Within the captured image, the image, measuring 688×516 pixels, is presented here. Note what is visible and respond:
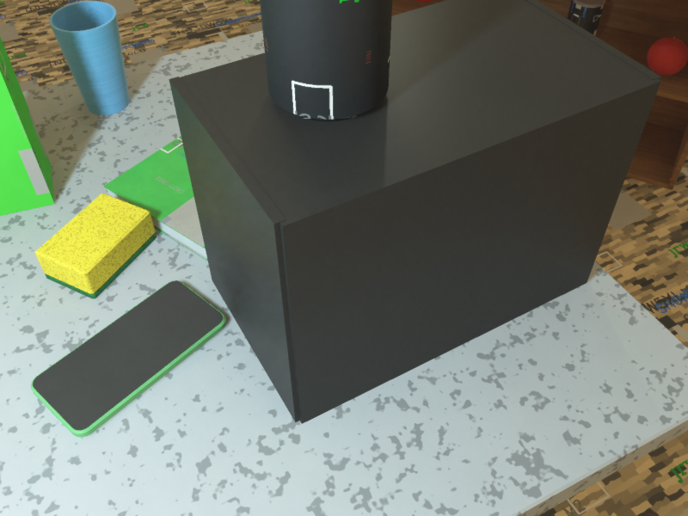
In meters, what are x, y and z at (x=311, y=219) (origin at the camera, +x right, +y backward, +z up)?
(-0.018, -0.391, 0.021)

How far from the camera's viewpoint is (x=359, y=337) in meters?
0.496

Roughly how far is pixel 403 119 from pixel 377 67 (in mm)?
39

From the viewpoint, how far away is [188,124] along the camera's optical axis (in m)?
0.481

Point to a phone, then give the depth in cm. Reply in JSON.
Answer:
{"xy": [127, 357], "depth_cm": 56.7}

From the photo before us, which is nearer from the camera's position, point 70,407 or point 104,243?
point 70,407

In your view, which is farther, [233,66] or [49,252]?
[49,252]

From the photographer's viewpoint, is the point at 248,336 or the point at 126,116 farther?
the point at 126,116

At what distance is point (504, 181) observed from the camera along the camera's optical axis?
18.19 inches

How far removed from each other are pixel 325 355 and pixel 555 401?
19.2cm

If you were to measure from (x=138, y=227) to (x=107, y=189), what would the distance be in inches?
3.52

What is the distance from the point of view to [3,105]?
2.033 ft

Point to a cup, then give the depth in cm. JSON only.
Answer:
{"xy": [93, 53], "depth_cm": 75.1}

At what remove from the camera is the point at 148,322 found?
592mm

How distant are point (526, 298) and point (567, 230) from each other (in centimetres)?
7.3

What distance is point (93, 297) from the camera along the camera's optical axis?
0.618 meters

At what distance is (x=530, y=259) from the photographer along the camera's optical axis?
1.800 feet

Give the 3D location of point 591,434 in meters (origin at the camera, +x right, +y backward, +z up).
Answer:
(0.186, -0.526, -0.133)

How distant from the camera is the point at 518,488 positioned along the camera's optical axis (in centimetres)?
49.7

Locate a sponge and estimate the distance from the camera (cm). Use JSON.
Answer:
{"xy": [96, 245], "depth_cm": 61.8}
